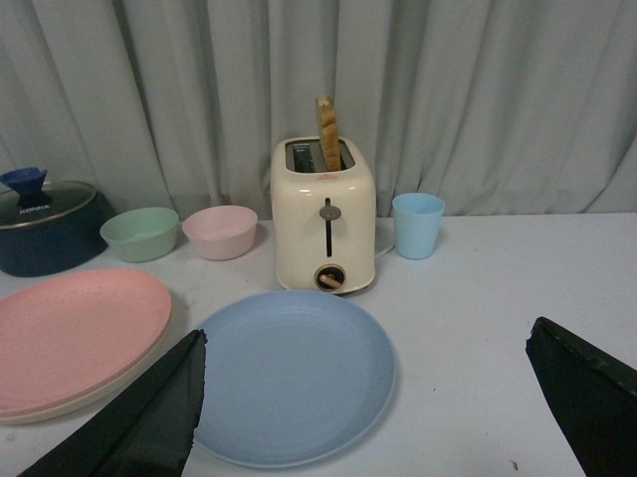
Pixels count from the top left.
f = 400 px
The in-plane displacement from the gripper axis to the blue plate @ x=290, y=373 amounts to 3.9 centimetres left and 25.6 centimetres down.
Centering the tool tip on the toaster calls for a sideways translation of 2.9 centimetres left.
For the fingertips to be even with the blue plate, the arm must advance 21.5 centimetres.
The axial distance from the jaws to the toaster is 33.9 centimetres.
